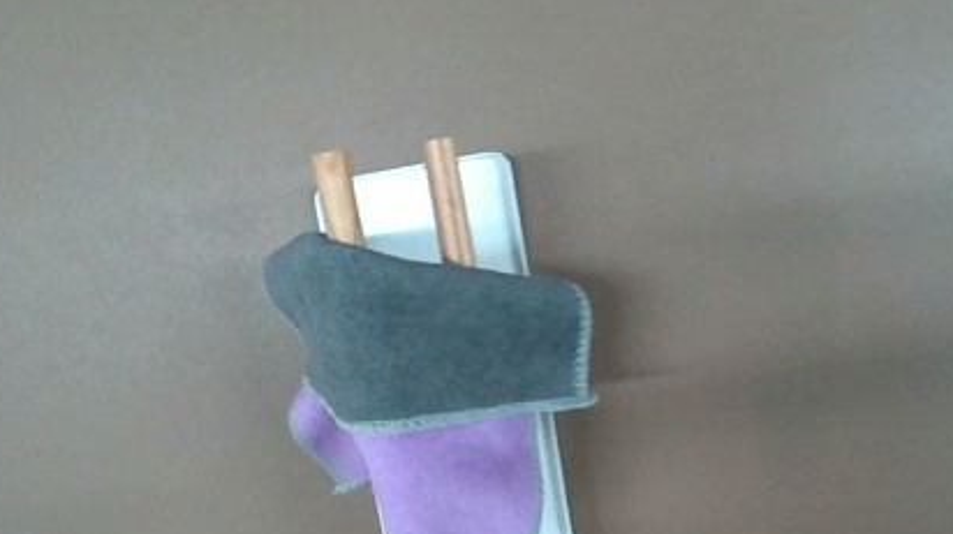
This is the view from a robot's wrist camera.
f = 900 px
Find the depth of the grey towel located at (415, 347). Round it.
37 cm
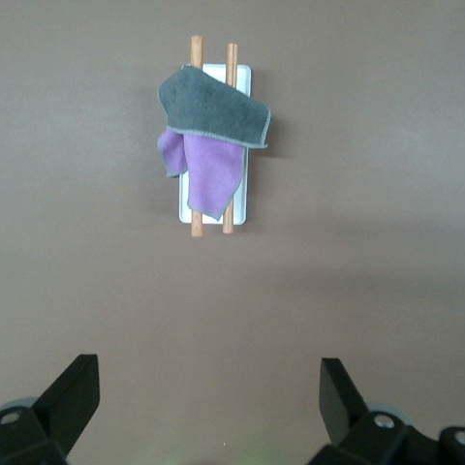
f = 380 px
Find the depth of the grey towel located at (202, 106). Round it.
45 cm
